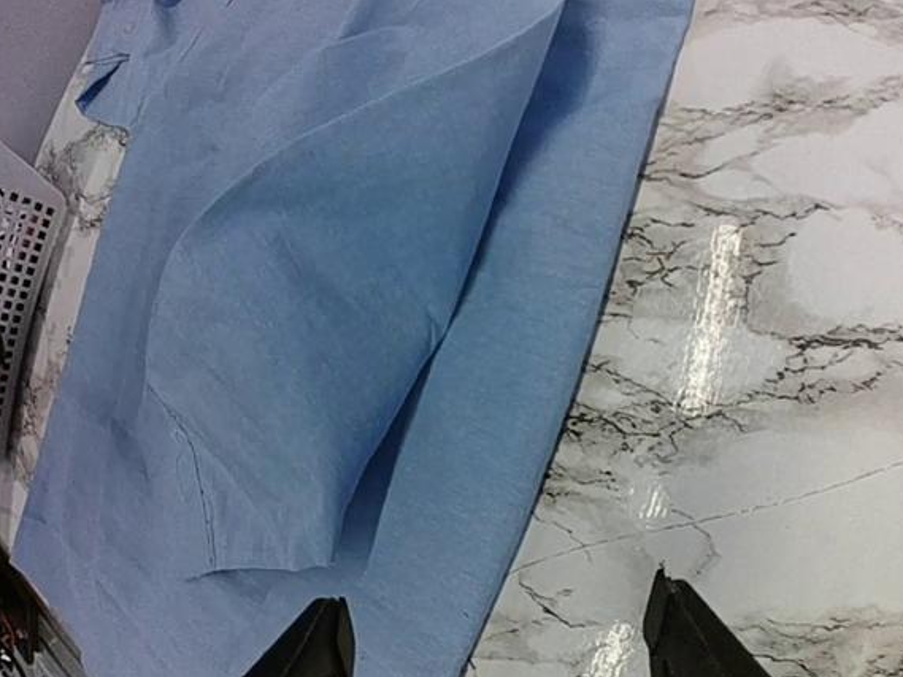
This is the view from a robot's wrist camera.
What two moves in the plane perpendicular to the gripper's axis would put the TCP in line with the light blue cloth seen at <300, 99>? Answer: 8.2 cm left, 9.3 cm up
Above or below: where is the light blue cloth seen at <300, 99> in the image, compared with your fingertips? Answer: above
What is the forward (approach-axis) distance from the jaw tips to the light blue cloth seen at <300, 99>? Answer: 18.8 cm
